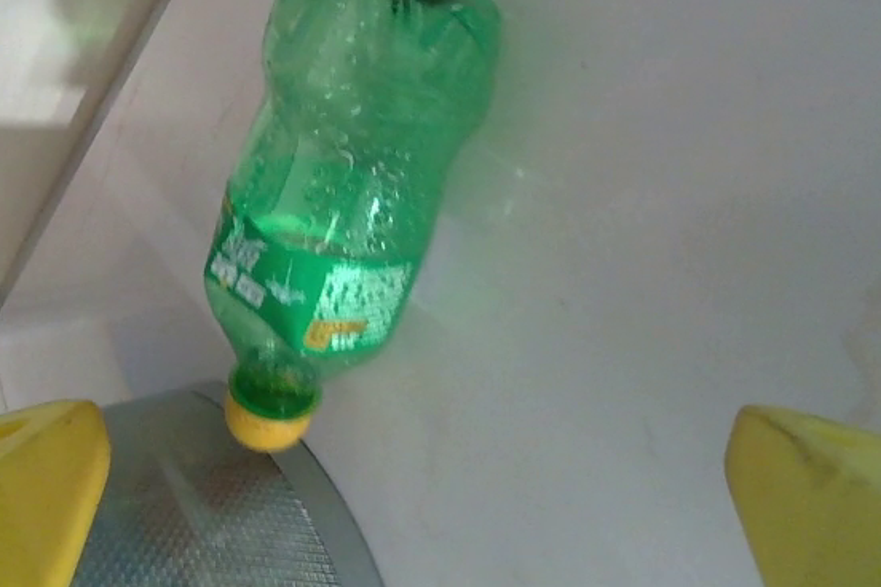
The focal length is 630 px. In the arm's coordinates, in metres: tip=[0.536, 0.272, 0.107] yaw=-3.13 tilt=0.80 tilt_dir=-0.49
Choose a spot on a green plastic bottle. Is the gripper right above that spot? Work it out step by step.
Green plastic bottle: pixel (377, 63)
Where the gripper would land: (648, 317)
Error right in the image ≈ -0.041 m
Error up in the image ≈ 0.061 m
Image right, in the arm's axes = (cos(yaw), sin(yaw)) = (cos(-3.13), sin(-3.13)) = (-1.000, -0.012)
Image up, in the arm's axes = (-sin(yaw), cos(yaw)) = (0.012, -1.000)
Move = error right × image right + error up × image up = -0.041 × (-1.000, -0.012) + 0.061 × (0.012, -1.000) = (0.042, -0.061) m
Target = tip + move = (0.536, 0.272) + (0.042, -0.061) = (0.578, 0.211) m
Distance to move = √(0.042² + (-0.061)²) = 0.074 m
Lined up (within 0.02 m)? 0.074 ≥ 0.02, so no
